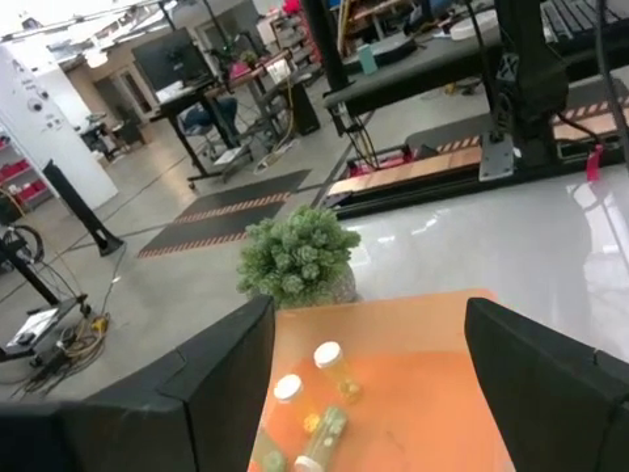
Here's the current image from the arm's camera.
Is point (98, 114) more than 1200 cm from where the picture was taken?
No

